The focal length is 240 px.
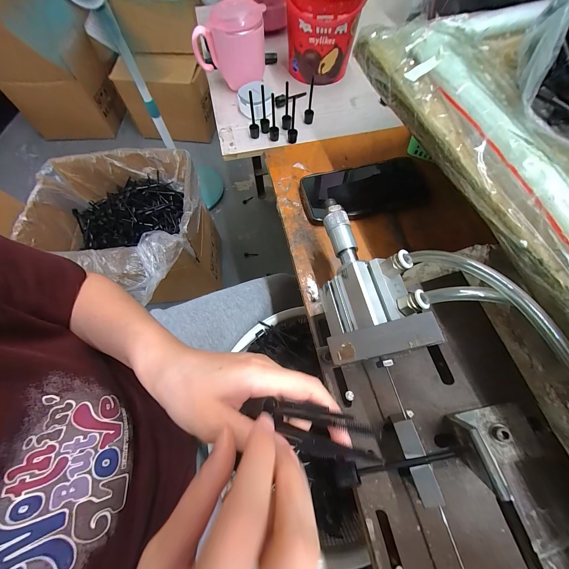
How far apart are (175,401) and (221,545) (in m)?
0.087

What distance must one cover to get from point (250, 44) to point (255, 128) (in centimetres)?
13.4

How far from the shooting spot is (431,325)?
0.496ft

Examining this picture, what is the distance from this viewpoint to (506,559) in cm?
15.9

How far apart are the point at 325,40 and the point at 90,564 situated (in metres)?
0.649

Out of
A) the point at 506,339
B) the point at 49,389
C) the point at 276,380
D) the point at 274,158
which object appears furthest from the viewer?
the point at 274,158

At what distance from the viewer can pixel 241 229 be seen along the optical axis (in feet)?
3.813

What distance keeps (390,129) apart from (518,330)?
1.100 feet

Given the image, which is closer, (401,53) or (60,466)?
(60,466)

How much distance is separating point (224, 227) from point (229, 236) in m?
0.060

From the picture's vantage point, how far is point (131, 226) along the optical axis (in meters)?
0.775

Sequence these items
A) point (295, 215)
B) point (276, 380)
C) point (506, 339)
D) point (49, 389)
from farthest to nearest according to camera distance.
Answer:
1. point (295, 215)
2. point (506, 339)
3. point (49, 389)
4. point (276, 380)

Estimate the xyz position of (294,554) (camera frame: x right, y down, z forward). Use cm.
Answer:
(0.3, 9.4, 8.3)

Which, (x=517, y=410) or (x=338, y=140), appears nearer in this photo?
(x=517, y=410)

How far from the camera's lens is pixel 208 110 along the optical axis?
1.250 m

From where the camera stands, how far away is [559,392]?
0.612 ft

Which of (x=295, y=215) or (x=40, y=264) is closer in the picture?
(x=40, y=264)

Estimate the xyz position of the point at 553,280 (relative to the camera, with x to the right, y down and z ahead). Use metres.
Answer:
(0.151, -0.003, 0.136)

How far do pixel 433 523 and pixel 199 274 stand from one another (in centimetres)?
80.5

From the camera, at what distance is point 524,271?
0.150 m

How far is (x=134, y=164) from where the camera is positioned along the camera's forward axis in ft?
2.559

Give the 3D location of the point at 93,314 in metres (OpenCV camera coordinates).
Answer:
(-0.183, 0.029, 0.230)

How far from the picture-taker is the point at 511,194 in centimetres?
15.3
